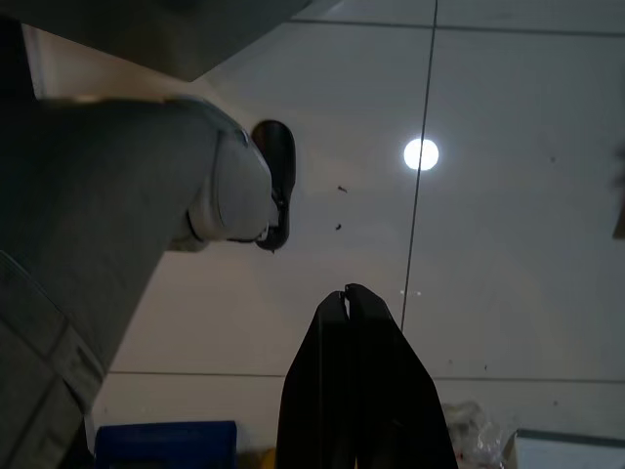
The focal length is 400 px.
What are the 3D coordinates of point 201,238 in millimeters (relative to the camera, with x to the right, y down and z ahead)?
(-81, 8, 280)

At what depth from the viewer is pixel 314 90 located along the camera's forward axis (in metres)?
0.580

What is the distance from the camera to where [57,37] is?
559mm

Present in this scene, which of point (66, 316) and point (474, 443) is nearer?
point (66, 316)

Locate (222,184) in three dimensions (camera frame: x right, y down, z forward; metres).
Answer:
(-0.061, -0.028, 0.257)

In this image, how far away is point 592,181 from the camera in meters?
0.611

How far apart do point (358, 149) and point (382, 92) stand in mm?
88

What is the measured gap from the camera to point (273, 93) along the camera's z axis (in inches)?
22.84

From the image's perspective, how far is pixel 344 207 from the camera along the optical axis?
0.630m

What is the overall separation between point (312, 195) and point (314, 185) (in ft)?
0.058

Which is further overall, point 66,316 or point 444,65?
point 444,65

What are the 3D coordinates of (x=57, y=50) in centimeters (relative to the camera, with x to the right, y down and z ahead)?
(-37.2, -25.4, 56.4)

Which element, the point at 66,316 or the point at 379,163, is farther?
the point at 379,163

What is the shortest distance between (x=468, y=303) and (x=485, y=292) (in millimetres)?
34

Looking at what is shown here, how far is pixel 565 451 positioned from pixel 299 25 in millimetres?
870

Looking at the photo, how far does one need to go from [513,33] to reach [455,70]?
3.62 inches

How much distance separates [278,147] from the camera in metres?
0.584

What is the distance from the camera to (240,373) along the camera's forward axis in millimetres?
694

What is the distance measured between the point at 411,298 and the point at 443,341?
10.0 centimetres

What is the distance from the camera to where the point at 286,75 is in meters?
0.574

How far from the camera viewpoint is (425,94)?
580 millimetres
